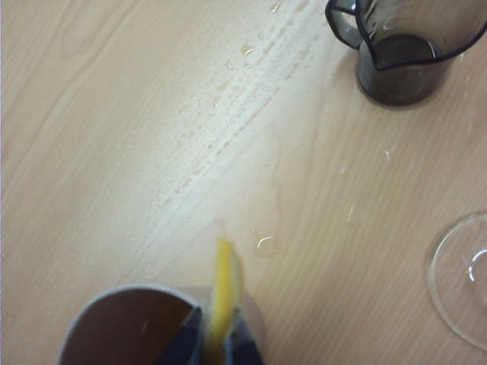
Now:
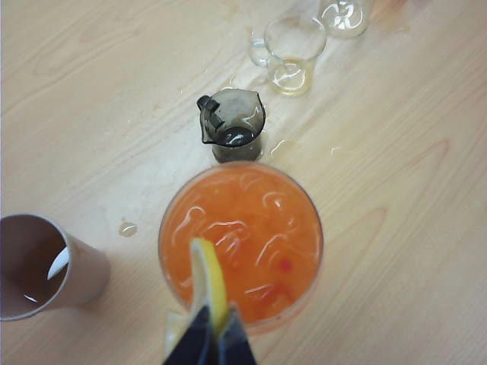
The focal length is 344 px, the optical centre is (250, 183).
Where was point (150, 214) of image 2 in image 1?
[292, 214]
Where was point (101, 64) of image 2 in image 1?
[147, 12]
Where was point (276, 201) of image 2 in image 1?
out of view
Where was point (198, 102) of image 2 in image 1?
[329, 7]
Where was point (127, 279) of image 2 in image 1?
[291, 323]
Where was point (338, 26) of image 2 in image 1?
out of view
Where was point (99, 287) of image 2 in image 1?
[258, 348]
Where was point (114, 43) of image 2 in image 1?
out of view
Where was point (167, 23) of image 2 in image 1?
out of view
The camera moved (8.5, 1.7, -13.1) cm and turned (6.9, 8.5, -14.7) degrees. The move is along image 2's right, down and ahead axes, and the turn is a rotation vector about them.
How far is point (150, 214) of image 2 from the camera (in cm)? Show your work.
Same point in image 1: (292, 214)
Lens distortion: small
Corrected for the turn = (292, 214) rotated by (-6.9, -8.5, 14.7) degrees = (227, 259)
Parallax in x = 227 − 150 = 77 px
Pixels from centre = 227 − 250 = -23 px
Depth = (focal length × move right − pixels from centre × move ahead) ÷ parallax = (344 × 8.5 − (-23) × (-13.1)) ÷ 77 = (2924 − 301.3) ÷ 77 = 2622.7 ÷ 77 = 34.1 cm
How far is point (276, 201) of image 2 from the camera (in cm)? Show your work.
Same point in image 1: out of view, so can't triangulate
Depth ≈ 14.8 cm
